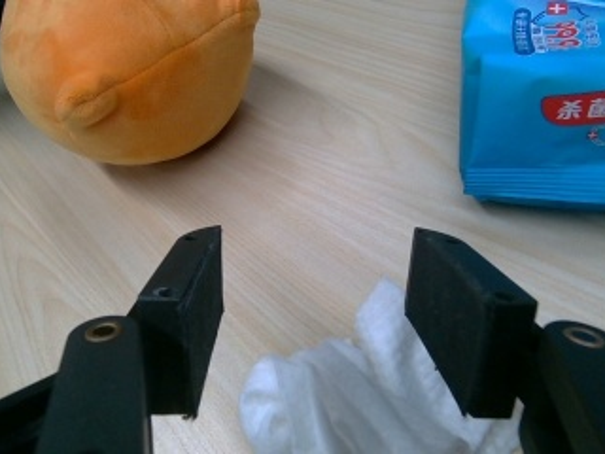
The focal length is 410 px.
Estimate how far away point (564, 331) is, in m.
0.063
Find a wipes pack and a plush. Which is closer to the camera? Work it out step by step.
Wipes pack: pixel (573, 104), depth ≈ 13.1 cm
Plush: pixel (131, 76), depth ≈ 18.3 cm
Compare the depths: 13.1 < 18.3
Closer: wipes pack
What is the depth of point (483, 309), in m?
0.068
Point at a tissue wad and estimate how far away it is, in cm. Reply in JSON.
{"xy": [348, 398], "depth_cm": 13.7}
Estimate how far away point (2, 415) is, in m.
0.059
